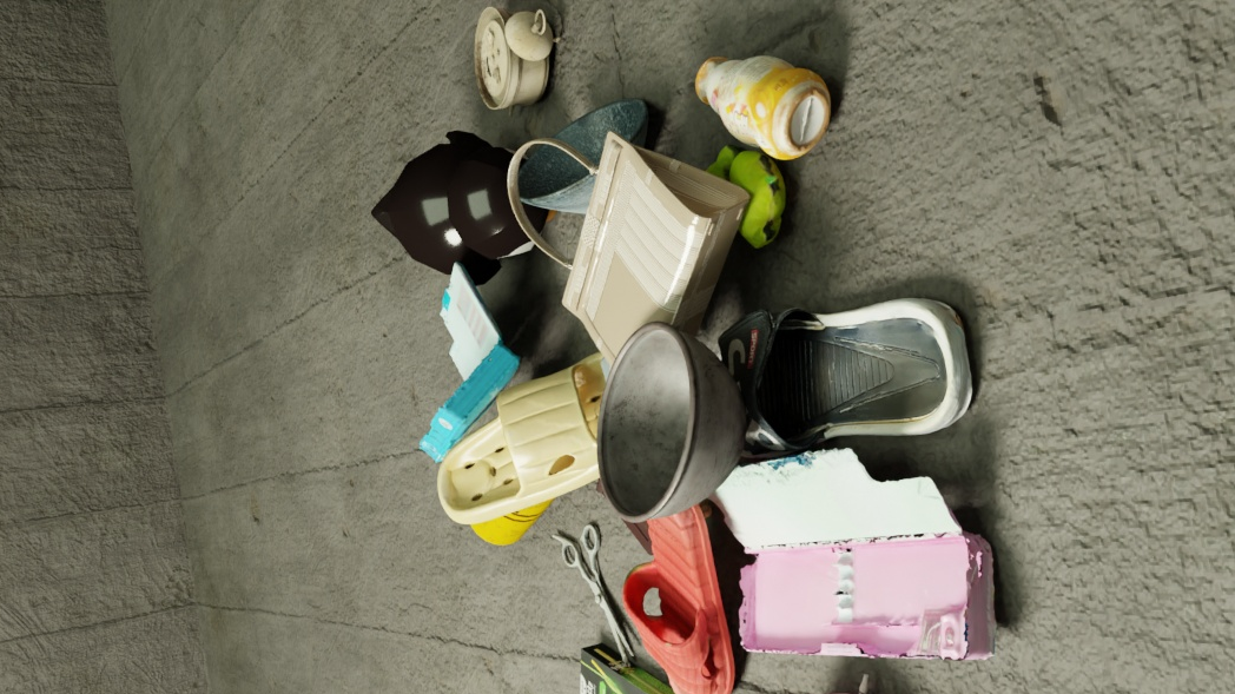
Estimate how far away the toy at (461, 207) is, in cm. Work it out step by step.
Edges: (425, 151), (522, 254)
True size: about 13.9 cm
Apparent size = sqrt((522 - 425)^2 + (254 - 151)^2) = 141 px
Focal length: about 1080 px
Distance from the camera = focal length * true size / apparent size = 1080 * 13.9 / 141 = 106.5 cm
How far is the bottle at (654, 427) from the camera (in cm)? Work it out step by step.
Edges: (649, 364), (640, 523)
True size: about 13.5 cm
Apparent size = sqrt((649 - 640)^2 + (523 - 364)^2) = 159 px
Distance from the camera = focal length * true size / apparent size = 1080 * 13.5 / 159 = 91.7 cm
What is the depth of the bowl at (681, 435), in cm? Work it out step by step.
Edges: (662, 322), (662, 517)
True size: about 14.3 cm
Apparent size = 517 - 322 = 195 px
Distance from the camera = focal length * true size / apparent size = 1080 * 14.3 / 195 = 79.2 cm
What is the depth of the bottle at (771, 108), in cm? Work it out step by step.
Edges: (695, 94), (830, 94)
True size: about 9.6 cm
Apparent size = 830 - 695 = 135 px
Distance from the camera = focal length * true size / apparent size = 1080 * 9.6 / 135 = 76.8 cm
